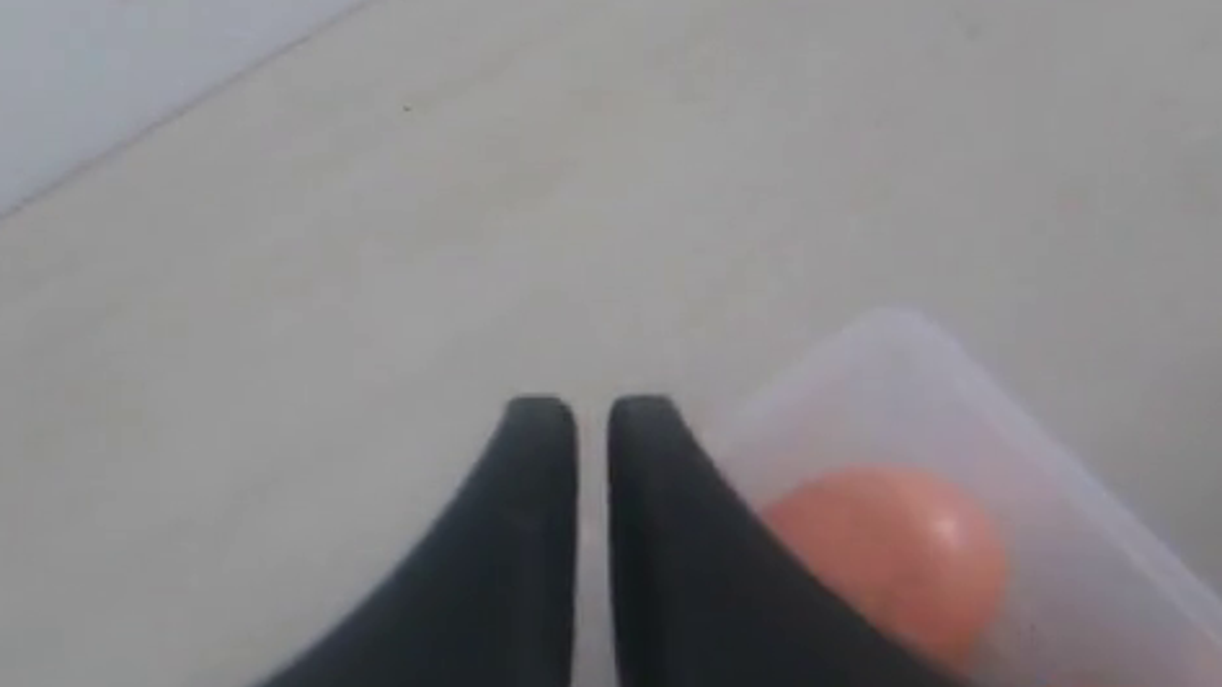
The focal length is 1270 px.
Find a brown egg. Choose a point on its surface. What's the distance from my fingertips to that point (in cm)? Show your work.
Where the fingertips would meet: at (614, 537), depth ≈ 12.0 cm
Brown egg: at (897, 541), depth ≈ 23.5 cm
Forward = object depth - fingertip depth = 23.5 - 12.0 = 11.5 cm
Right of the fingertips ≈ 5.4 cm
Down from the fingertips ≈ 3.1 cm
Distance = sqrt(forward^2 + right^2 + down^2) = sqrt(11.5^2 + 5.4^2 + 3.1^2) = 13.1 cm
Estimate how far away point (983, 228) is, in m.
0.31
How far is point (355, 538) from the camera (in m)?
0.30
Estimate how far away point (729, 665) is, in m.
0.07
